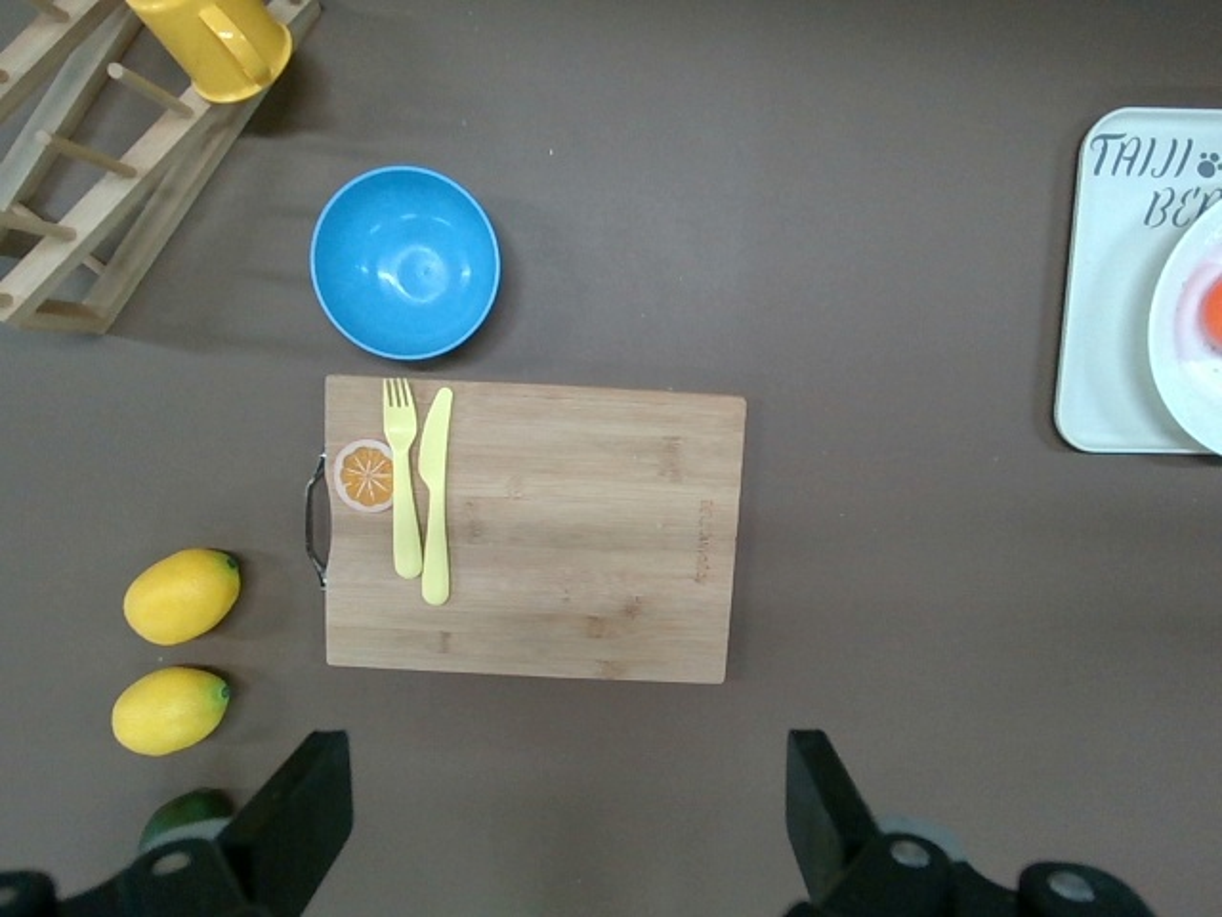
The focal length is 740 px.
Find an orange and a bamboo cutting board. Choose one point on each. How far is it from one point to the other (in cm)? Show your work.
Orange: at (363, 476), depth: about 58.0 cm
Bamboo cutting board: at (592, 505), depth: about 59.1 cm
Offset across the image: about 18.1 cm
Depth offset = 59.1 - 58.0 = 1.1 cm
Total distance = sqrt(offset across the image^2 + depth offset^2) = sqrt(18.1^2 + 1.1^2) = 18.1 cm
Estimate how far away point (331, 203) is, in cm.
51.5
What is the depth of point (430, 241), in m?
0.559
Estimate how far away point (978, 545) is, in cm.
61.5
